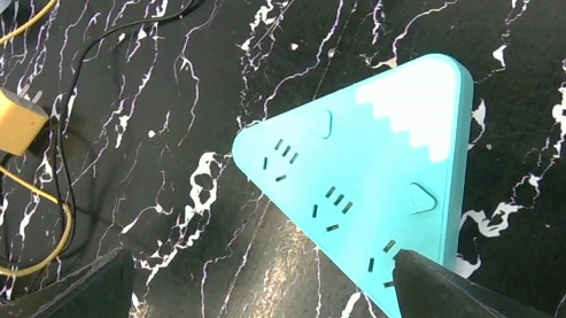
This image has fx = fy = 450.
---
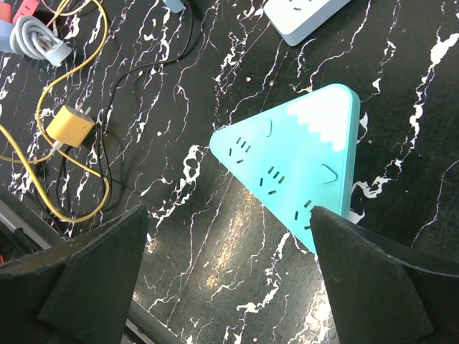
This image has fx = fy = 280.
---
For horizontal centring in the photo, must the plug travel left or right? right
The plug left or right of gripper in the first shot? left
